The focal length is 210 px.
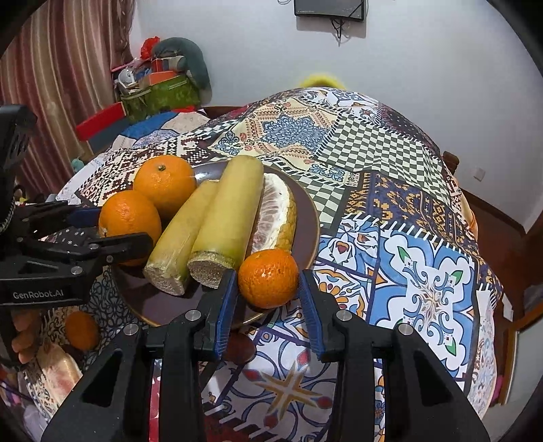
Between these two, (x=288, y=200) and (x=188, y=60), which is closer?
(x=288, y=200)

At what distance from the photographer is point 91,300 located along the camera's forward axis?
13.8 cm

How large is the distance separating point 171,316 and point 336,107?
47.9 cm

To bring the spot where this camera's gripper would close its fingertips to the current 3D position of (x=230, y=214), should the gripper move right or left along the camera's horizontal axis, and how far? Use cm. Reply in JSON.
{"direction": "left", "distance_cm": 2.5}

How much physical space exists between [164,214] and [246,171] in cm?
8.6

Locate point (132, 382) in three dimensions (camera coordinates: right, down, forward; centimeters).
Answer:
(-4.1, 4.9, 4.1)

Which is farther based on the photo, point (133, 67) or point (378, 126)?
point (133, 67)

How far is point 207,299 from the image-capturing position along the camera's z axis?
0.291 feet

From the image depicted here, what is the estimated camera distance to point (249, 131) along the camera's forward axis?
35.5 centimetres

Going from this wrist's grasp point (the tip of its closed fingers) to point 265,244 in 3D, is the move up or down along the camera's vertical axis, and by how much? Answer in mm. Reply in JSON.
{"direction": "up", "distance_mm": 23}

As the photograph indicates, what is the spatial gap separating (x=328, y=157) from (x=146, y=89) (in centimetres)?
145.9

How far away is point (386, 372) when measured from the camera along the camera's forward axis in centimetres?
5.7

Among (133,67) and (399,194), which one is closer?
(399,194)

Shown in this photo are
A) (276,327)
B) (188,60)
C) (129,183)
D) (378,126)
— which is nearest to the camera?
(276,327)

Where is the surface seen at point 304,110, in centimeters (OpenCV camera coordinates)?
(8.5, -24.5, 39.7)

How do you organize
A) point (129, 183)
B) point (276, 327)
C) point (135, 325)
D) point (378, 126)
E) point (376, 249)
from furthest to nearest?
point (378, 126), point (129, 183), point (376, 249), point (276, 327), point (135, 325)

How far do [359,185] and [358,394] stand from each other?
0.252 m

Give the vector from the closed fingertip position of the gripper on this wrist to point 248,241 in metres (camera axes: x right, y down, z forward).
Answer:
(-0.012, -0.026, 0.017)

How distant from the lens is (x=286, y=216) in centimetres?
16.1

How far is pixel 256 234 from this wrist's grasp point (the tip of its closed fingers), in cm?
4.4

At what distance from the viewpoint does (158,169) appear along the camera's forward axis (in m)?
0.171

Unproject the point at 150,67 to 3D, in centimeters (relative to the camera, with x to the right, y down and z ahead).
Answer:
(-88.6, -121.1, 108.9)

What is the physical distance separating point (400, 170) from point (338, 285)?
0.262m

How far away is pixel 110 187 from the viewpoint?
23.0cm

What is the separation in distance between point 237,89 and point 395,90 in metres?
1.090

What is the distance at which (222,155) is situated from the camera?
0.315 meters

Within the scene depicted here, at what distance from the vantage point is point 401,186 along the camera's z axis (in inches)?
9.78
